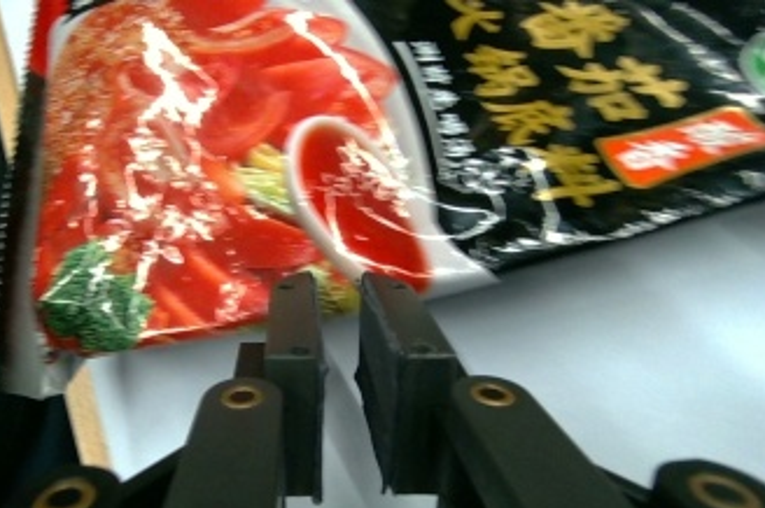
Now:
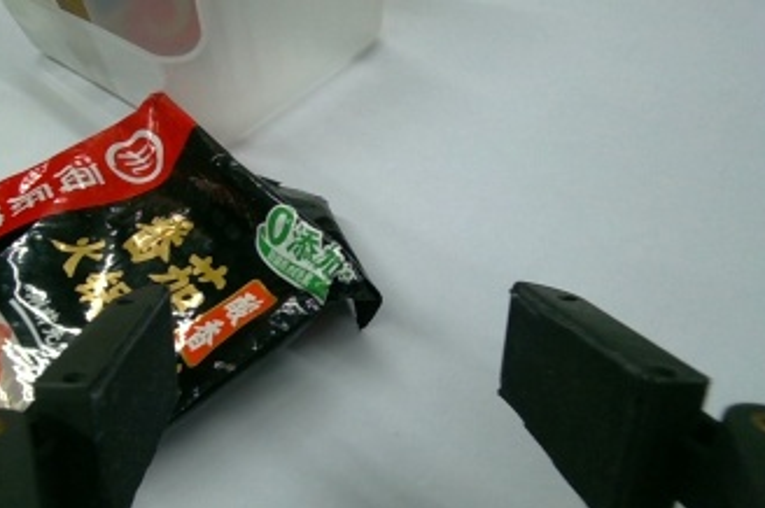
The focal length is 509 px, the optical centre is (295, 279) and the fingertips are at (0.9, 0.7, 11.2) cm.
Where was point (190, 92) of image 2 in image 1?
out of view
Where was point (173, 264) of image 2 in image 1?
[597, 62]
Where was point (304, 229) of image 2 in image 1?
out of view
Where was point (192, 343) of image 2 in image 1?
[629, 161]
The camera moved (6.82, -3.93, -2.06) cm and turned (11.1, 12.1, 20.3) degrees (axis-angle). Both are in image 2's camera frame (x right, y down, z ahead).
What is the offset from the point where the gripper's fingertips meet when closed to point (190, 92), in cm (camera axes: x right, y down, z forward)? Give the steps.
Match in image 1: out of view, so can't triangulate
Estimated depth ~ 21.0 cm
Right of the camera = (x - centre x) * depth / focal length = (190 - 295) * 21.0 / 509 = -4.3 cm
Down from the camera = (y - centre y) * depth / focal length = (92 - 279) * 21.0 / 509 = -7.7 cm
From the fingertips = (right, down, depth) - fingertips = (-4.3, -7.7, 21.0) - (0.9, 0.7, 11.2) = (-5.2, -8.4, 9.8) cm
Between the fingers? no
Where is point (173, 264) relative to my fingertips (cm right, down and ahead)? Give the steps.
Match in image 1: (597, 62)
Lens distortion: small
Corrected for the turn = (597, 62) rotated by (-11.1, -12.1, -20.3) degrees = (391, 122)
Disparity in x = 391 - 173 = 218 px
Pixels from centre = 391 - 295 = 96 px
Depth = (focal length * move right - pixels from centre * move ahead) / disparity = (509 * 6.82 - 96 * (-2.06)) / 218 = (3471.38 - (-197.76)) / 218 = 3669.14 / 218 = 16.8 cm
Right of the camera = (x - centre x) * depth / focal length = (173 - 295) * 16.8 / 509 = -4.0 cm
Down from the camera = (y - centre y) * depth / focal length = (264 - 279) * 16.8 / 509 = -0.5 cm
From the fingertips = (right, down, depth) - fingertips = (-4.0, -0.5, 16.8) - (0.9, 0.7, 11.2) = (-4.9, -1.2, 5.6) cm
Between the fingers? no
